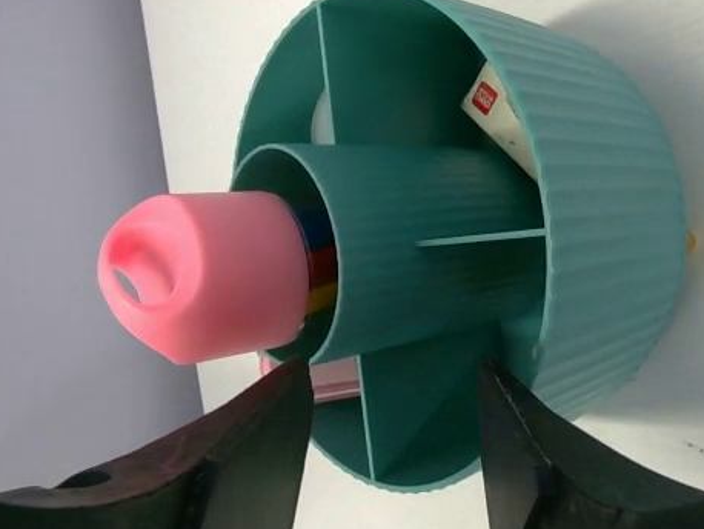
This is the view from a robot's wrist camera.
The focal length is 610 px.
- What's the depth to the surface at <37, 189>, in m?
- 0.534 meters
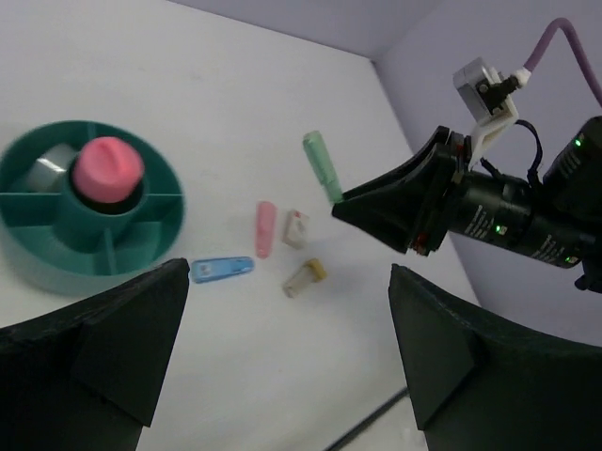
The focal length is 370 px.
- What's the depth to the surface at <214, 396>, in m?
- 0.402 meters
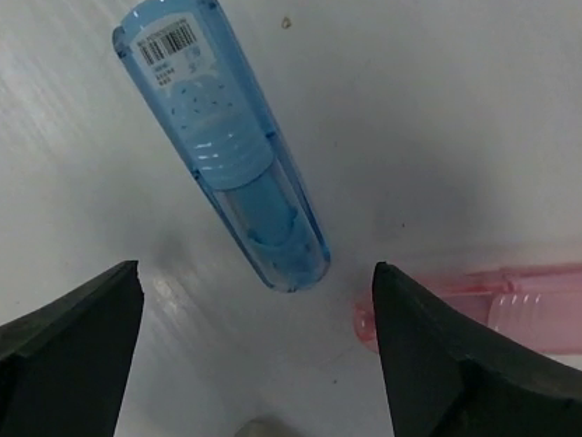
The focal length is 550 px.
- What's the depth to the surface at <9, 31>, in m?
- 0.134 meters
